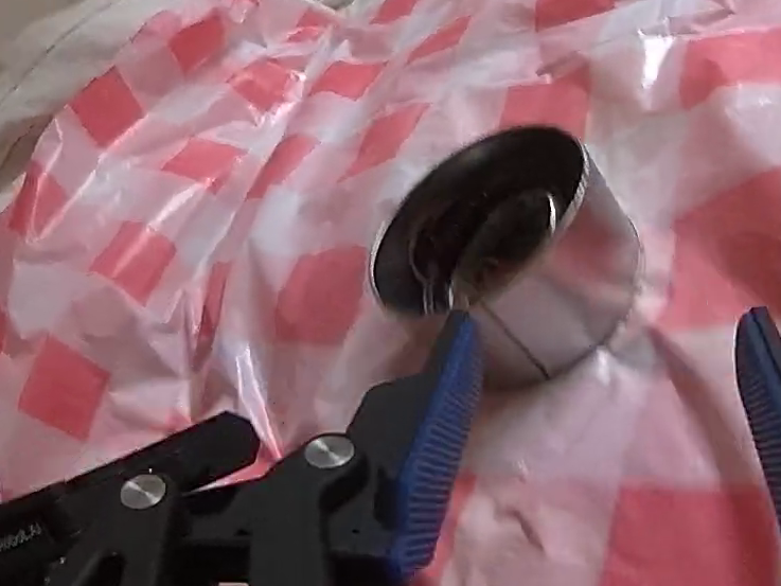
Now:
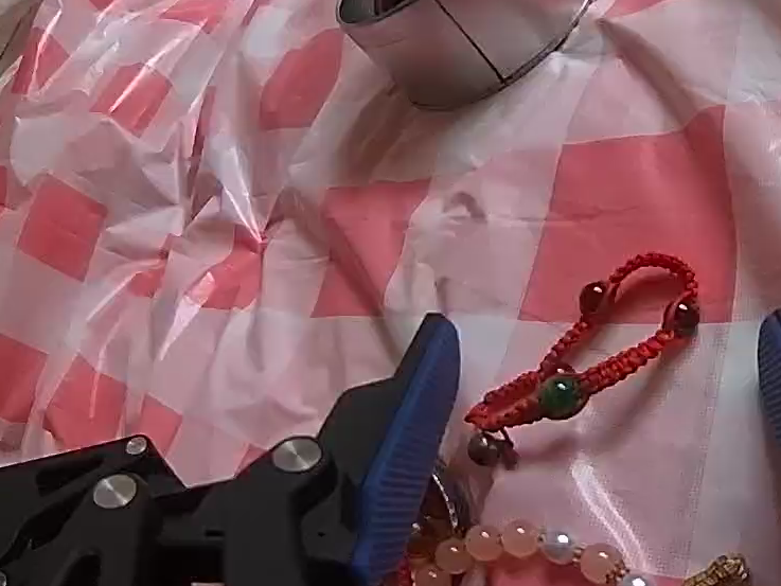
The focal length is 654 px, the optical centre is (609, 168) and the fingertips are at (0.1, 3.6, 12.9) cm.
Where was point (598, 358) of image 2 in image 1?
out of view
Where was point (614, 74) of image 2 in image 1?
[668, 405]
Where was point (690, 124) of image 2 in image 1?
[748, 489]
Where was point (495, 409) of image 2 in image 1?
out of view
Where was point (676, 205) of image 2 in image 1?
[732, 569]
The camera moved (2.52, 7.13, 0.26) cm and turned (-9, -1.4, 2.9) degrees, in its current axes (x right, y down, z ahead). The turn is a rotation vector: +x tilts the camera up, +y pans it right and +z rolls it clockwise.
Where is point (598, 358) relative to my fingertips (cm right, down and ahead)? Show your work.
Match in image 1: out of view, so can't triangulate
Depth ≈ 14.1 cm
Right of the camera = (x - centre x) * depth / focal length = (598 - 609) * 14.1 / 654 = -0.2 cm
Down from the camera = (y - centre y) * depth / focal length = (358 - 168) * 14.1 / 654 = 4.1 cm
From the fingertips = (right, down, depth) - fingertips = (-0.2, 4.1, 14.1) - (0.1, 3.6, 12.9) = (-0.3, 0.5, 1.2) cm
Would the fingertips close on that exact spot? maybe
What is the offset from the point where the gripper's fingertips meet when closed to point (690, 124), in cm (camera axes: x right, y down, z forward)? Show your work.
Match in image 1: (748, 489)
Lens distortion: too large to triangulate
Depth ≈ 16.8 cm
Right of the camera = (x - centre x) * depth / focal length = (690 - 609) * 16.8 / 654 = 2.1 cm
Down from the camera = (y - centre y) * depth / focal length = (124 - 168) * 16.8 / 654 = -1.1 cm
From the fingertips = (right, down, depth) - fingertips = (2.1, -1.1, 16.8) - (0.1, 3.6, 12.9) = (2.0, -4.7, 3.9) cm
Would the fingertips close on that exact spot? no
